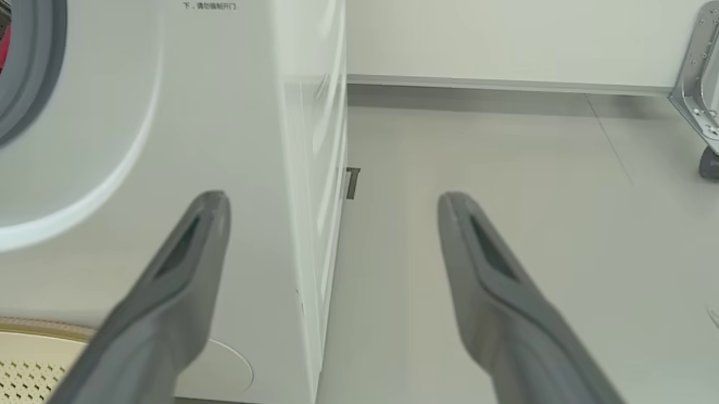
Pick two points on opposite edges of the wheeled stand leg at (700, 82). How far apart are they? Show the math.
Real size ≈ 24.0 cm
Edge pixels: (694, 26), (713, 180)
Size in the image = √((713 − 694)² + (180 − 26)²) = 155 px
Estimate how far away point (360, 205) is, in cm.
75.9
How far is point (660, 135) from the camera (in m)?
0.878
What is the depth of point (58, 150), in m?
0.358
